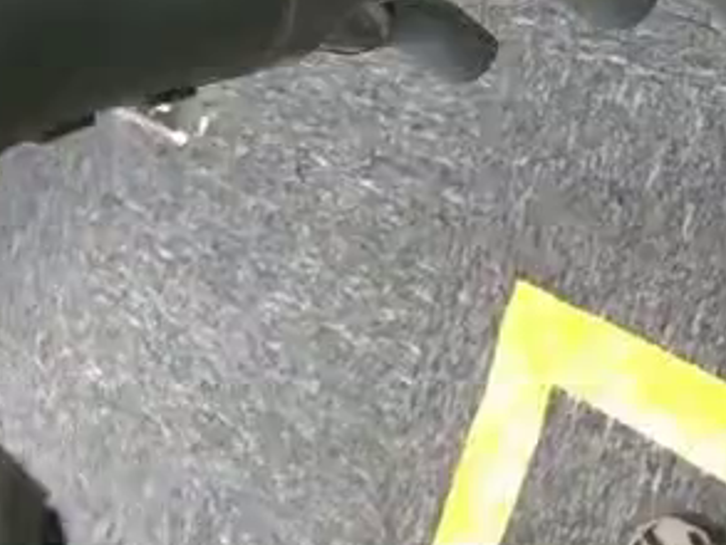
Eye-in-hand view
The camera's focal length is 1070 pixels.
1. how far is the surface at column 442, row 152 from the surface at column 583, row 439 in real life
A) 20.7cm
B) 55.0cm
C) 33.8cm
A
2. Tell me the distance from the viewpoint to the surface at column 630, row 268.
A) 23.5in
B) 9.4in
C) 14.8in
A
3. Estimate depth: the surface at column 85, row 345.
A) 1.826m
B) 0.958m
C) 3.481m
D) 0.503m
B
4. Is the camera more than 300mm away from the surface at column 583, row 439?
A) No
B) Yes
B
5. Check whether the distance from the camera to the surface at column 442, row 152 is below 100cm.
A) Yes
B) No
A
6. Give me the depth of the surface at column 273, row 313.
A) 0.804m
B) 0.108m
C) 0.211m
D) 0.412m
A
